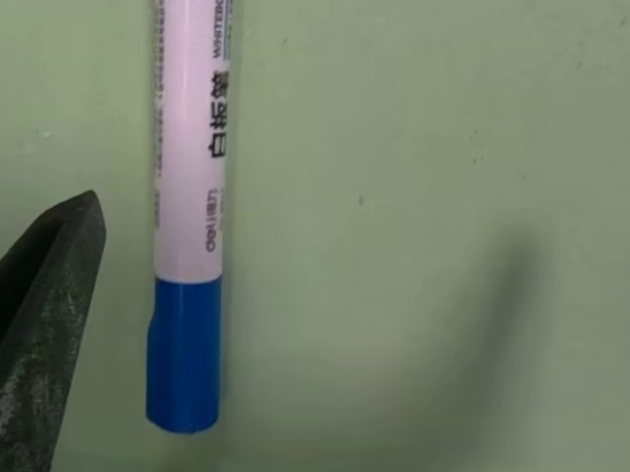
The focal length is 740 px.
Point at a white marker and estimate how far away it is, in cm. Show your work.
Location: (191, 55)
Edge pixels: (155, 129), (227, 130)
Apparent size = sqrt((227 - 155)^2 + (130 - 129)^2) = 72 px
Physical size: about 1.5 cm
Depth = focal length * physical size / apparent size = 740 * 1.5 / 72 = 15.4 cm
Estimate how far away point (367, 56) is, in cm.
16.2
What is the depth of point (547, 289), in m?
0.172
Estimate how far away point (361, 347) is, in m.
0.180
